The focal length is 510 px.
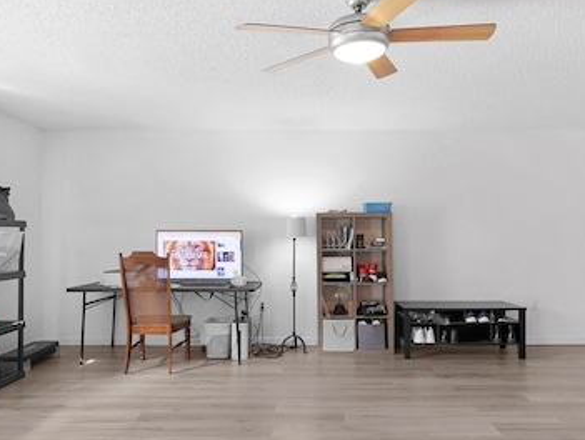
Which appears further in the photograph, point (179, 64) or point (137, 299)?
point (137, 299)

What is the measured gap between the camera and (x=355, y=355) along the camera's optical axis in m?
4.96

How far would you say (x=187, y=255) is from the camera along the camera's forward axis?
5.24m

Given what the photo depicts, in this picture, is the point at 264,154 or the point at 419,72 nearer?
the point at 419,72

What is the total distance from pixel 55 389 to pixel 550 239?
503cm

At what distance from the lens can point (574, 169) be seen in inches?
217

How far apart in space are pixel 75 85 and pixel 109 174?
168cm

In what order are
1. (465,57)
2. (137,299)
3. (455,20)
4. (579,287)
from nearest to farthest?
(455,20) < (465,57) < (137,299) < (579,287)

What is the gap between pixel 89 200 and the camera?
556 cm

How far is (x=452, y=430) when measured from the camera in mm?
2930

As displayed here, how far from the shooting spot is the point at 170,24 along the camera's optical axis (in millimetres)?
2896

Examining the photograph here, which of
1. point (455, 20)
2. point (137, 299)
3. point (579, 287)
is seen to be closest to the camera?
point (455, 20)

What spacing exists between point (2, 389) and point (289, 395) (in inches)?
87.6

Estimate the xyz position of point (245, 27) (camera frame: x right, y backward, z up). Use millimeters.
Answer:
(-211, -2363, 871)

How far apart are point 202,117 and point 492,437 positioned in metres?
3.69

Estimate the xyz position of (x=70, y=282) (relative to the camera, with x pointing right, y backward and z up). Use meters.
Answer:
(-2.41, -5.52, -0.69)

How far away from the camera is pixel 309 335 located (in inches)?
216

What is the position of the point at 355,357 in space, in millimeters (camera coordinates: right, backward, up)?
(623, -4889, -1354)

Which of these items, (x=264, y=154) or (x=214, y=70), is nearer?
(x=214, y=70)

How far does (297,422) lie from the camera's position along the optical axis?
3.09 meters

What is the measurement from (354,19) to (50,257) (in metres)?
4.44

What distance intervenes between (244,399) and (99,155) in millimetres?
3317

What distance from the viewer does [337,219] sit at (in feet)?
17.8
